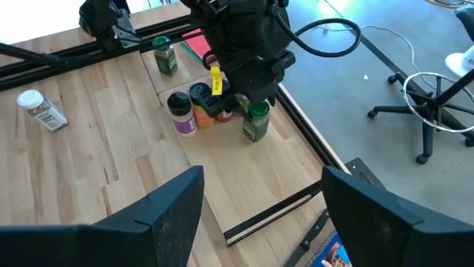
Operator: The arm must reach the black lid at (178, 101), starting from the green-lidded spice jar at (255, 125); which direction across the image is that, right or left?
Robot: left
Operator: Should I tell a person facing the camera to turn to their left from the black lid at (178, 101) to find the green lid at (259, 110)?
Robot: yes
